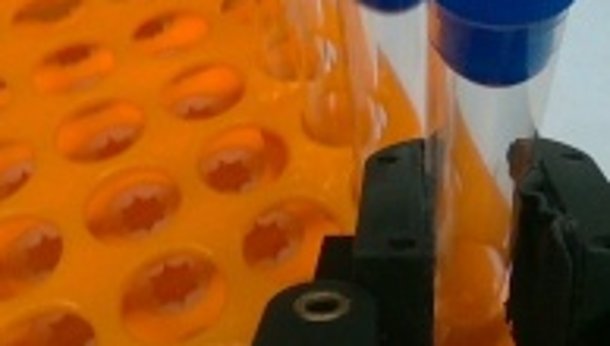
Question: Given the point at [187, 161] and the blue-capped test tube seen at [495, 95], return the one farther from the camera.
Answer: The point at [187, 161].

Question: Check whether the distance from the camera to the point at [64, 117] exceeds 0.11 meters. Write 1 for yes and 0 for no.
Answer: 1

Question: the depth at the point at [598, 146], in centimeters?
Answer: 19.1 centimeters.

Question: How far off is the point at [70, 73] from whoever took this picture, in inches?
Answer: 6.4 inches.

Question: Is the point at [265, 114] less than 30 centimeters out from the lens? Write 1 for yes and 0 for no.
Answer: 1

